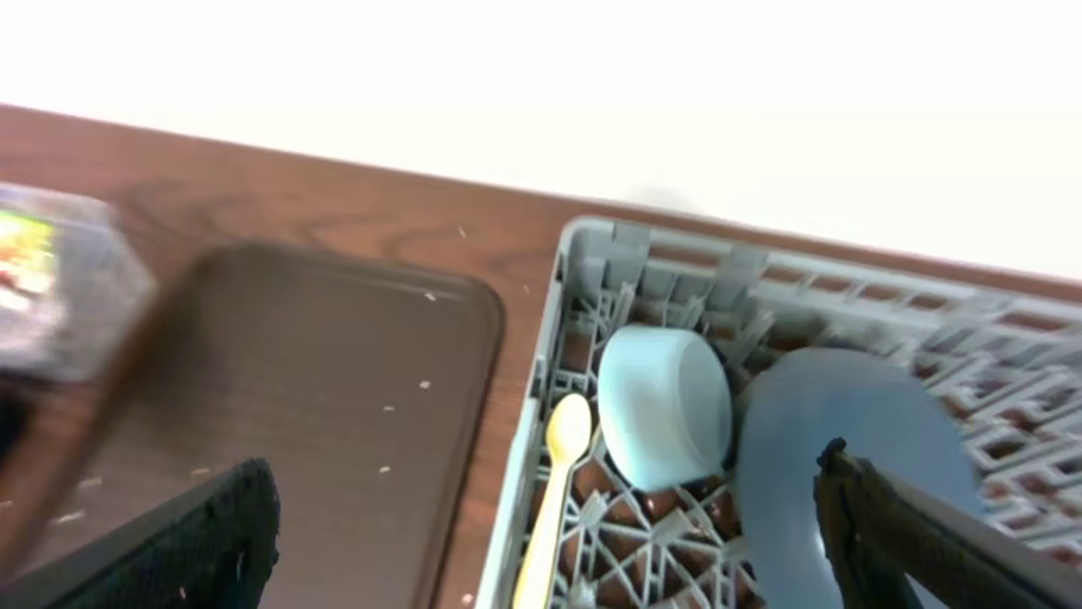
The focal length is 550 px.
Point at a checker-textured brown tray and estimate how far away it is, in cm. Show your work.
Position in the image: (313, 366)
Edges: (115, 393), (465, 462)
Apparent size = sqrt((465 - 115)**2 + (462 - 393)**2) = 357 px
Physical size ~ 30.0 cm
Depth = focal length * physical size / apparent size = 550 * 30.0 / 357 = 46.2 cm
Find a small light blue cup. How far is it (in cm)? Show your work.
Position in the image: (663, 386)
Edges: (665, 329), (665, 488)
Apparent size = 488 - 329 = 159 px
Physical size ~ 10.5 cm
Depth = focal length * physical size / apparent size = 550 * 10.5 / 159 = 36.3 cm
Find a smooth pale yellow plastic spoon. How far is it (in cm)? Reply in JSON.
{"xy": [568, 430], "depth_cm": 42.1}
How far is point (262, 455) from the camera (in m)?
0.43
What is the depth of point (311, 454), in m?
0.43
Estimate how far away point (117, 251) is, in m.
0.45
